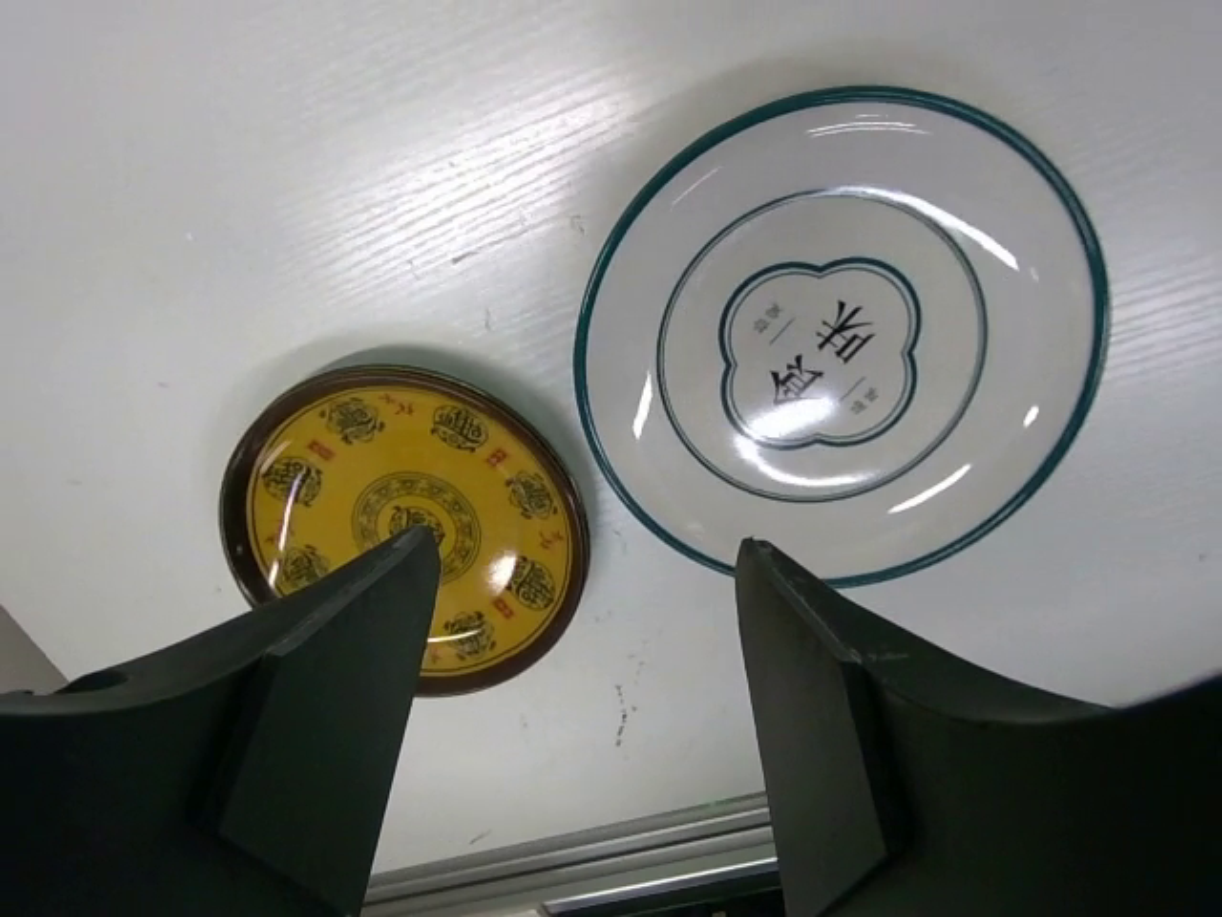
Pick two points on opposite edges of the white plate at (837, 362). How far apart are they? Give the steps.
True size ≈ 17.8 cm
Edge pixels: (585, 300), (1100, 367)
Size in the image = √((1100 − 585)² + (367 − 300)²) = 519 px
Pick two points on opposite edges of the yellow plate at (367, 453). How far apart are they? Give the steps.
True size ≈ 14.6 cm
Edge pixels: (246, 433), (573, 607)
Size in the image = √((573 − 246)² + (607 − 433)²) = 370 px
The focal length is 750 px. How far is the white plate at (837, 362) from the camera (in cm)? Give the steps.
Distance = focal length × true size / size in the image = 750 × 17.8 / 519 = 25.7 cm
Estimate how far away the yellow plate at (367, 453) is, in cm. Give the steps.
Distance = focal length × true size / size in the image = 750 × 14.6 / 370 = 29.6 cm
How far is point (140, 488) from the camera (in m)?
0.329
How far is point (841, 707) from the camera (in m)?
0.079
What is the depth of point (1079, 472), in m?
0.294
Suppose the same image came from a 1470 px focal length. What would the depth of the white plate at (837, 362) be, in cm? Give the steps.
Distance = focal length × true size / size in the image = 1470 × 17.8 / 519 = 50.4 cm
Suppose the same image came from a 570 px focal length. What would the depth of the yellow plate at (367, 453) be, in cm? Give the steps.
Distance = focal length × true size / size in the image = 570 × 14.6 / 370 = 22.5 cm
